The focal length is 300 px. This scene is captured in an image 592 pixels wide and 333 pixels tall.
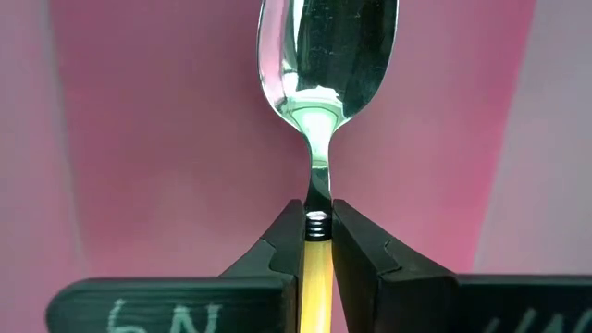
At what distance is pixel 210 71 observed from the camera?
0.112m

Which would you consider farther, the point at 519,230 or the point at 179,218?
the point at 519,230

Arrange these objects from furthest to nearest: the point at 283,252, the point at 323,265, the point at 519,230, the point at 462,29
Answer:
the point at 519,230 > the point at 462,29 > the point at 323,265 > the point at 283,252

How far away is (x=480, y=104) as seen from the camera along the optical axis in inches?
5.09

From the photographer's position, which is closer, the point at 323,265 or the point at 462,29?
the point at 323,265

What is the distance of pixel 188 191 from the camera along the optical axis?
12.3 centimetres

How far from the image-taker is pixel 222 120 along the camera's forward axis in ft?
0.384

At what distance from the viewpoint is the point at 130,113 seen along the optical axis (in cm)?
11.2

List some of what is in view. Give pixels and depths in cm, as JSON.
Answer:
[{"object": "orange handle", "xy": [316, 285], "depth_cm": 9.9}]

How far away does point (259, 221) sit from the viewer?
5.17 inches

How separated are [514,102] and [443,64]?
0.038m

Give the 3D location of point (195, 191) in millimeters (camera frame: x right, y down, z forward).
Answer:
(-41, 11, 123)

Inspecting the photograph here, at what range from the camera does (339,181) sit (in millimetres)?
132

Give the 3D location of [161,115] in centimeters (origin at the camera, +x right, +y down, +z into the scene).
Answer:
(-5.1, -1.8, 11.4)

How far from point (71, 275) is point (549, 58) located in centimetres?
22.3

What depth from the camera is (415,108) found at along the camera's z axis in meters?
0.127

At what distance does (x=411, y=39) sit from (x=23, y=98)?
5.81 inches

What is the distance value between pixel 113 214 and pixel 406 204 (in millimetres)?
127
